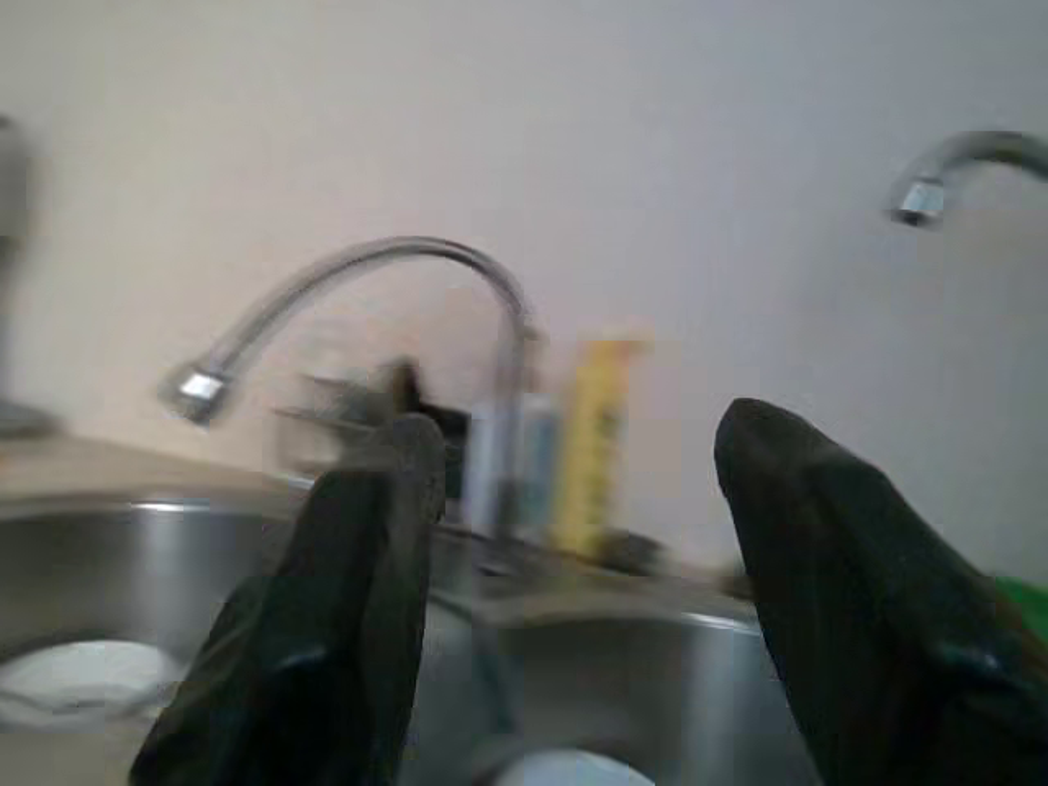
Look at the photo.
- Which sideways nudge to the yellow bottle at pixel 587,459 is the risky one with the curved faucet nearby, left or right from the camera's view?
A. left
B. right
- A
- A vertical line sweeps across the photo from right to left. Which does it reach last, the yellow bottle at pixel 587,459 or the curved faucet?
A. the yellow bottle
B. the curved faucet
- B
